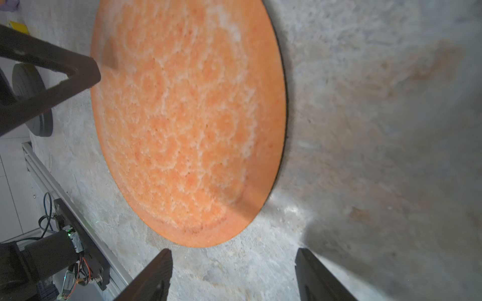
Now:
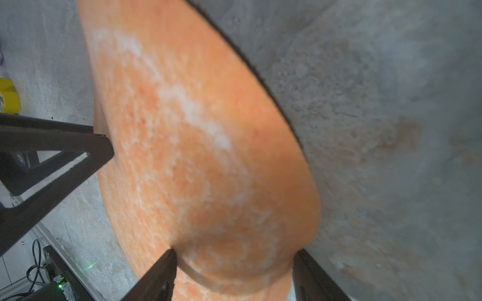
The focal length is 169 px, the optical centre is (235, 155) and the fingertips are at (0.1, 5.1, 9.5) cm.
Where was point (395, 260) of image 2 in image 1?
[407, 201]
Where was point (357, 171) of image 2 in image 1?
[382, 107]
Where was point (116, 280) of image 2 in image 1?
[122, 231]
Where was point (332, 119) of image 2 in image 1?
[363, 49]
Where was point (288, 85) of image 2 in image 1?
[319, 12]
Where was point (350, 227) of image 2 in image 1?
[365, 168]
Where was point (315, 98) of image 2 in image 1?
[347, 26]
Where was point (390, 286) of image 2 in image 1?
[398, 229]
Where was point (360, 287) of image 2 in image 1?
[366, 231]
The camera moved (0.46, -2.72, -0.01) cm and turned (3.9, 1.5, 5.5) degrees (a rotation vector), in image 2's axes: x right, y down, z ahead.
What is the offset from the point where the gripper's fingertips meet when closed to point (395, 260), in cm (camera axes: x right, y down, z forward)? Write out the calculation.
In image 1: (407, 201)
Lens distortion: small
Corrected for the turn = (407, 201) rotated by (-3.9, -1.5, -5.5) degrees = (405, 196)
Shift in y = 196 - 260 = -64 px
Pixels from centre = 196 - 155 = 41 px
Depth = (focal length · move down - pixels from centre · move ahead) / shift = (169 · (-2.72) - 41 · (-0.01)) / (-64) = (-459.68 - (-0.41)) / (-64) = -459.27 / (-64) = 7.2 cm
Right of the camera ≈ 6.8 cm
Down from the camera ≈ 4.2 cm
From the fingertips = (right, down, depth) - fingertips = (6.8, 4.2, 7.2) - (0.1, 5.1, 9.5) = (6.7, -0.9, -2.3) cm
Between the fingers? no
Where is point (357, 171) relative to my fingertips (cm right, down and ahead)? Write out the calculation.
In image 1: (382, 107)
Lens distortion: small
Corrected for the turn = (382, 107) rotated by (-3.9, -1.5, -5.5) degrees = (367, 107)
Shift in y = 107 - 171 = -64 px
Pixels from centre = 107 - 155 = -48 px
Depth = (focal length · move down - pixels from centre · move ahead) / shift = (169 · (-2.72) - (-48) · (-0.01)) / (-64) = (-459.68 - 0.48) / (-64) = -460.16 / (-64) = 7.2 cm
Right of the camera = (x - centre x) · depth / focal length = (357 - 235) · 7.2 / 169 = 5.2 cm
Down from the camera = (y - centre y) · depth / focal length = (171 - 155) · 7.2 / 169 = 0.7 cm
From the fingertips = (right, down, depth) - fingertips = (5.2, 0.7, 7.2) - (0.1, 5.1, 9.5) = (5.1, -4.4, -2.3) cm
Between the fingers? no
